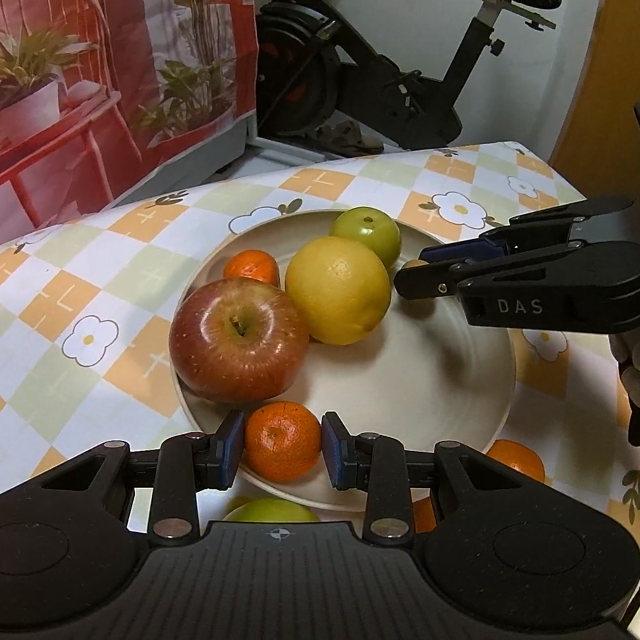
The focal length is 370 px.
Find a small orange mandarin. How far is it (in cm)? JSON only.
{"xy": [283, 439], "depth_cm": 14.8}
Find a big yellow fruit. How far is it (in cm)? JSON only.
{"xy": [337, 290], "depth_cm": 17.6}
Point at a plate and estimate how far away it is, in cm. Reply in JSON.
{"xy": [460, 384], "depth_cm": 19.7}
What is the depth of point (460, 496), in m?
0.066
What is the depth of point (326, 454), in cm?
13.8
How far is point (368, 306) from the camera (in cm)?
18.0
